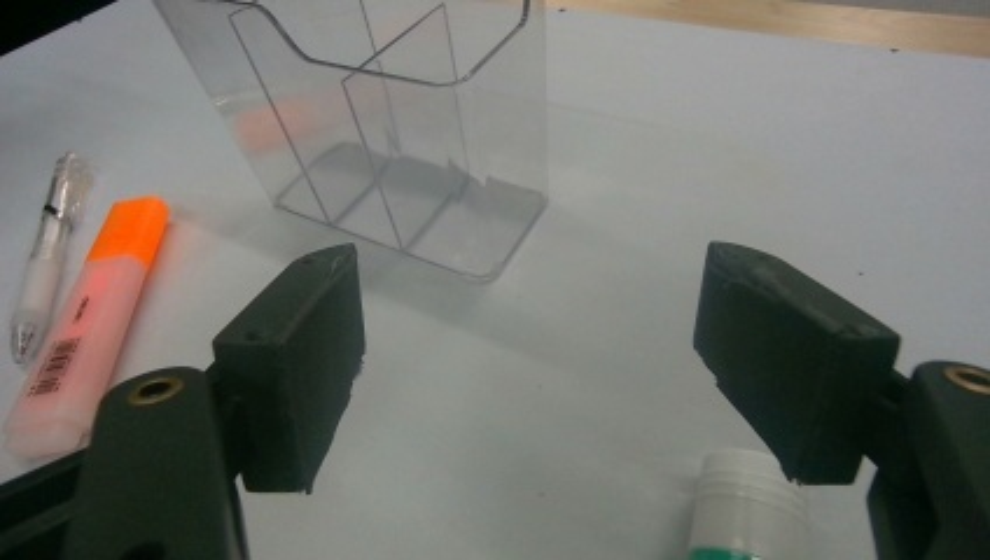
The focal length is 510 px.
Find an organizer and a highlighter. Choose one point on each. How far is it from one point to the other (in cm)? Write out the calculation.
Organizer: at (386, 129), depth ≈ 16.2 cm
Highlighter: at (94, 316), depth ≈ 19.4 cm
Gap in the image plane ≈ 13.5 cm
Depth gap = 19.4 - 16.2 = 3.2 cm
Straight-line distance = √(gap in the image plane² + depth gap²) = √(13.5² + 3.2²) = 13.9 cm
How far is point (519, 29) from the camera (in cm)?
15.5
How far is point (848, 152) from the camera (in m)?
0.23
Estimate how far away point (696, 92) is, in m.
0.28
